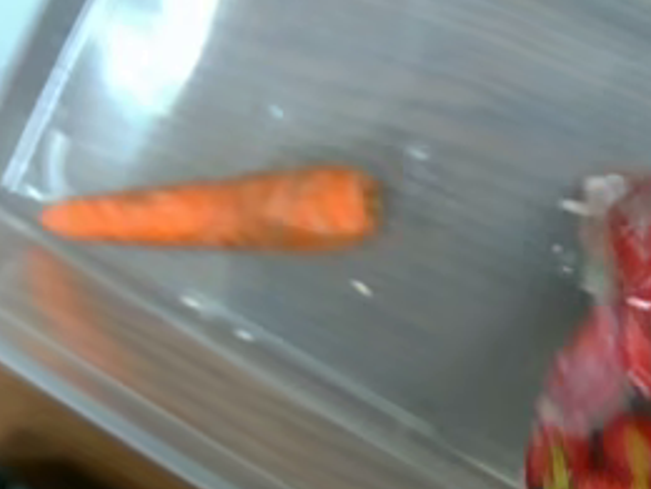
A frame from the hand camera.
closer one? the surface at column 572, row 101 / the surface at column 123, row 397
The surface at column 572, row 101.
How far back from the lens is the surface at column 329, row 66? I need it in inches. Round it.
About 12 inches.
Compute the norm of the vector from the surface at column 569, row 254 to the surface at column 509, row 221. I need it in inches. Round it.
About 1 inch.
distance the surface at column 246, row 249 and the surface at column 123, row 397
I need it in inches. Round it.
About 3 inches.
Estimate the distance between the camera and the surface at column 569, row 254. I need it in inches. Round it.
About 11 inches.
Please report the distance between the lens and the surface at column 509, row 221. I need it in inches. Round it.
About 11 inches.
